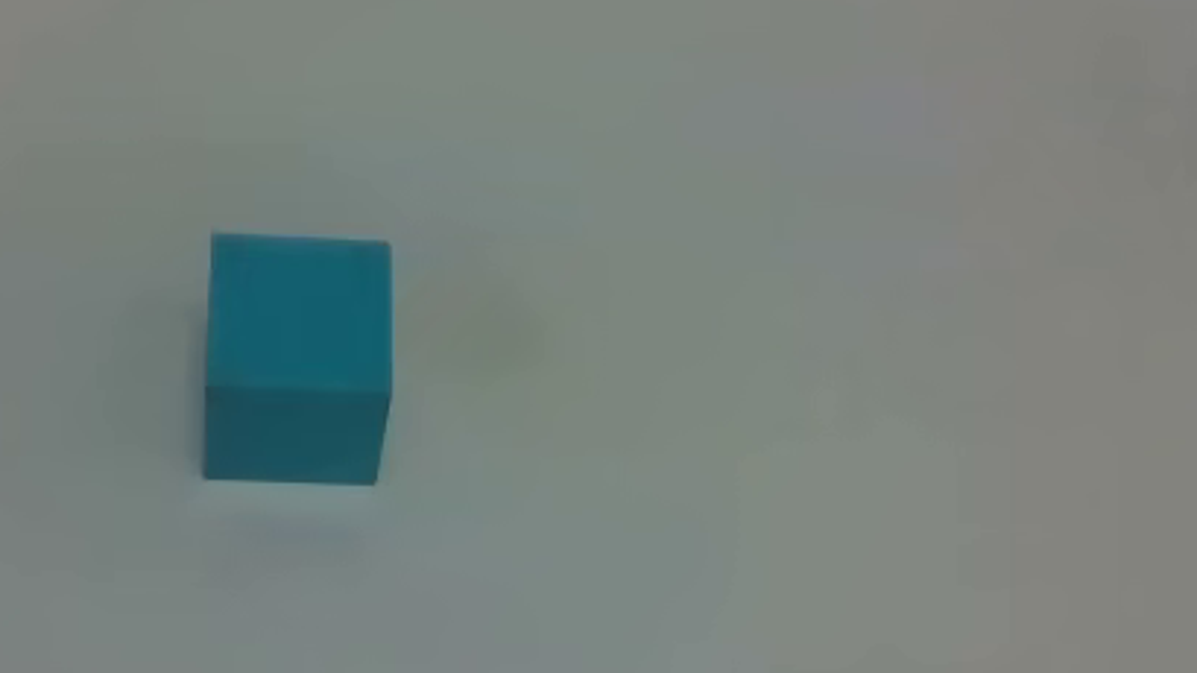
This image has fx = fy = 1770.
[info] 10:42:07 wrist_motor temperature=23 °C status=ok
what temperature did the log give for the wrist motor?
23 °C
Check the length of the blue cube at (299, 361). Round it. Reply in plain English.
I'd say 5 centimetres.
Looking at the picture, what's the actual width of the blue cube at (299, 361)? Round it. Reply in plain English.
Something like 4 centimetres.
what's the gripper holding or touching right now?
nothing that i can see; no gripper is in view
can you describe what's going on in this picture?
a single teal block sits on a plain, greyish surface, left of the middle of the view. the rest of the surface is empty, with some faint patches of colour. the image looks a bit soft and dim.
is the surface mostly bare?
yes, mostly bare
